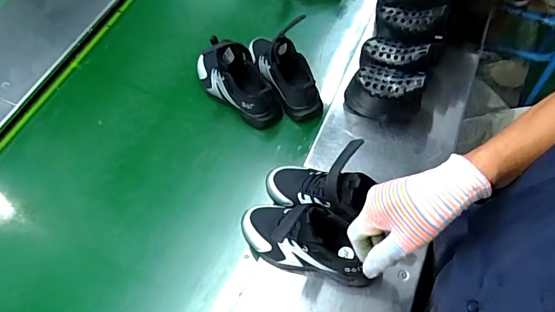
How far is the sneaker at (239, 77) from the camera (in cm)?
75.6
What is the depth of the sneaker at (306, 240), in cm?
57.2
